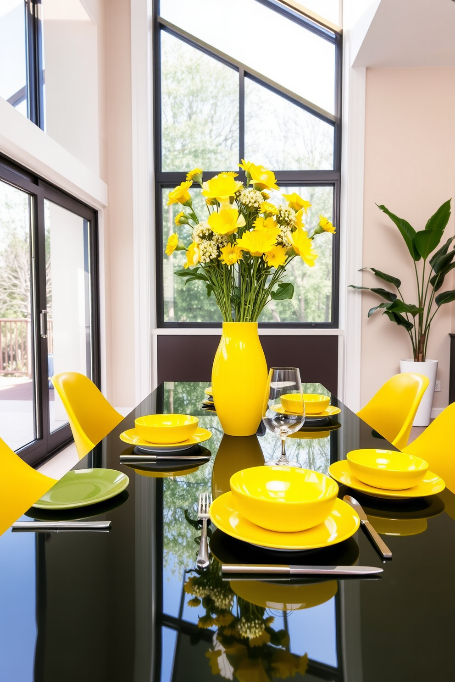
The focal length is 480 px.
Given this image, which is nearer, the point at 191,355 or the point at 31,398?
the point at 31,398

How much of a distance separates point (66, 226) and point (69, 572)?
11.4 feet

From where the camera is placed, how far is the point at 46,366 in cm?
315

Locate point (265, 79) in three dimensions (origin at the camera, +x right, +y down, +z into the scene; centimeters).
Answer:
(35, -242, 445)

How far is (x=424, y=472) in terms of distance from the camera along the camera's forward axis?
2.67 ft

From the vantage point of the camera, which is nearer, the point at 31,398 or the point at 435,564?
the point at 435,564

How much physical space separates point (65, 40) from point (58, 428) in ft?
9.87

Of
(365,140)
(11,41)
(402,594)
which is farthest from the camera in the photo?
(365,140)

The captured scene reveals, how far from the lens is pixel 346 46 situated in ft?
14.0

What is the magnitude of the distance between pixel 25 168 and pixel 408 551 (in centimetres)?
295

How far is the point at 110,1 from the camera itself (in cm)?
416

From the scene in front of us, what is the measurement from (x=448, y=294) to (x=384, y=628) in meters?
3.85

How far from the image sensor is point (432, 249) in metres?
3.90

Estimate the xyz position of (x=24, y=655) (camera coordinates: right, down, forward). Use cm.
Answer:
(-19, 29, 44)

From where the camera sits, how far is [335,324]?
14.9 ft

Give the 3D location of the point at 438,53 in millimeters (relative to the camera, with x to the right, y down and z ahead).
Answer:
(1700, -2317, 3875)

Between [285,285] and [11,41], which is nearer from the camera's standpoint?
[285,285]

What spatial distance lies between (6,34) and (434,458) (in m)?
3.26

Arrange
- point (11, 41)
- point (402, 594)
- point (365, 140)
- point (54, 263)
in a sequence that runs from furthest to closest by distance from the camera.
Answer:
1. point (365, 140)
2. point (54, 263)
3. point (11, 41)
4. point (402, 594)

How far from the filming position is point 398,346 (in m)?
4.33

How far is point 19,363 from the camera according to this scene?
2.98 metres

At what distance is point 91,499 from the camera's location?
2.56ft

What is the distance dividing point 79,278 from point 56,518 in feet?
11.1
